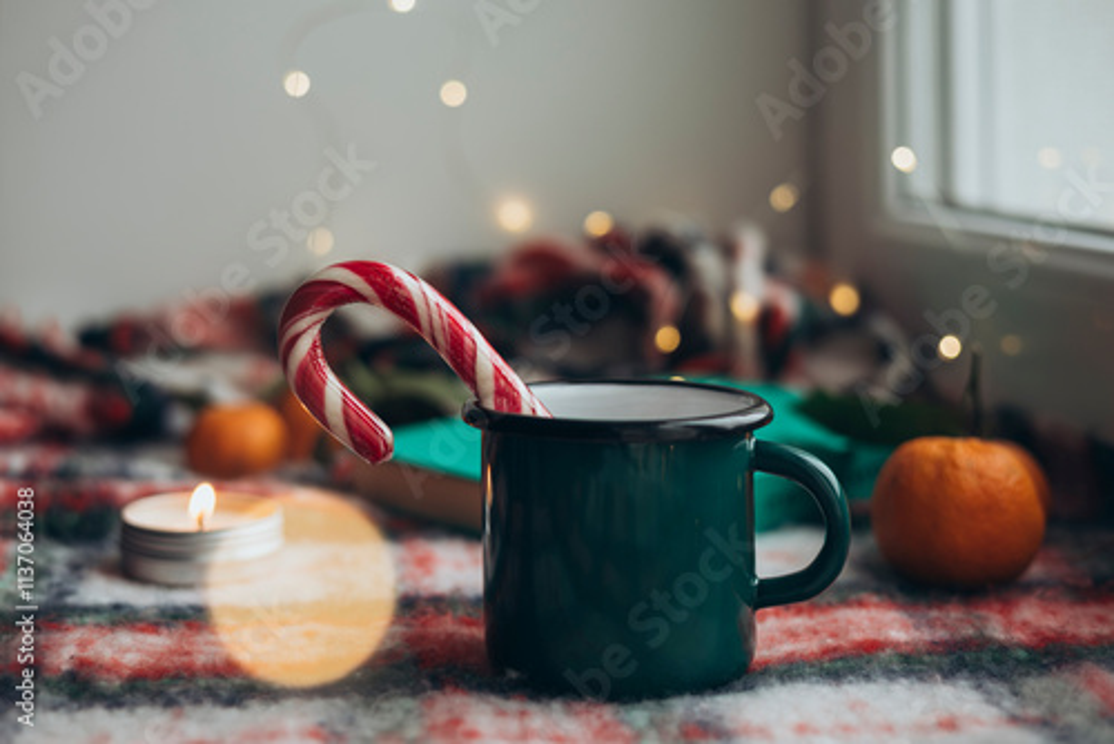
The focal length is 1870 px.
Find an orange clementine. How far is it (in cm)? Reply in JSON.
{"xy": [956, 513], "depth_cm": 63.7}
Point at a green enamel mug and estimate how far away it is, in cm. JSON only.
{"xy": [638, 533], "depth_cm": 53.7}
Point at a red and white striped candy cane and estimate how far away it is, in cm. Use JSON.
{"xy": [413, 315], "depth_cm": 55.1}
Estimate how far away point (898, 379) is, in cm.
89.9
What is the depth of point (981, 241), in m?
0.883
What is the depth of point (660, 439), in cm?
53.4
